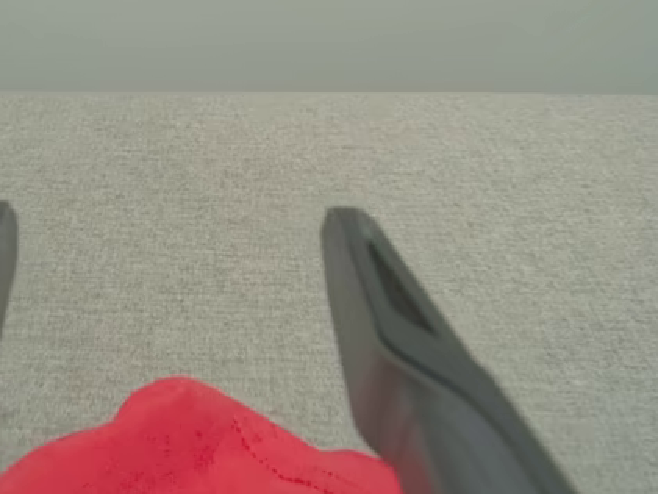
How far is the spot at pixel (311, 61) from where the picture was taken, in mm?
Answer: 639 mm
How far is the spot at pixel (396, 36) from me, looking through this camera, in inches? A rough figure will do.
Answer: 25 in
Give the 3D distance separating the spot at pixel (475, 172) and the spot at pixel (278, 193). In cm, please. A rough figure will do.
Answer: 9 cm
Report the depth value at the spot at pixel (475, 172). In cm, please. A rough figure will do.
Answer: 35 cm
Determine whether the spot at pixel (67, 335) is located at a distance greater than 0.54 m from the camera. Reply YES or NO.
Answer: NO
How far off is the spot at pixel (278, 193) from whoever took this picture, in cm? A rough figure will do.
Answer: 32 cm
